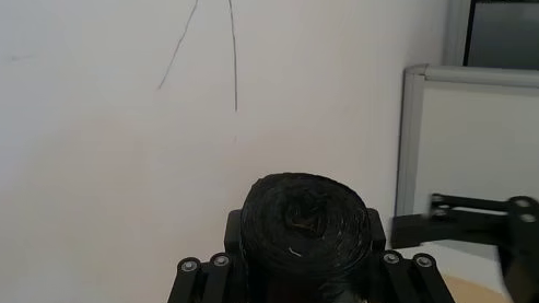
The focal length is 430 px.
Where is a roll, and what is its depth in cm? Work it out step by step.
Position in the image: (307, 221)
Endpoints: (241, 249), (372, 242)
Size in pixels = sqrt((372 - 241)^2 + (249 - 242)^2) = 131 px
Physical size ≈ 4.7 cm
Depth = focal length * physical size / size in pixels = 430 * 4.7 / 131 = 15.4 cm
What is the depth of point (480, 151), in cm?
68.2
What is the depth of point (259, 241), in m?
0.153
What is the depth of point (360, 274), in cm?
15.0
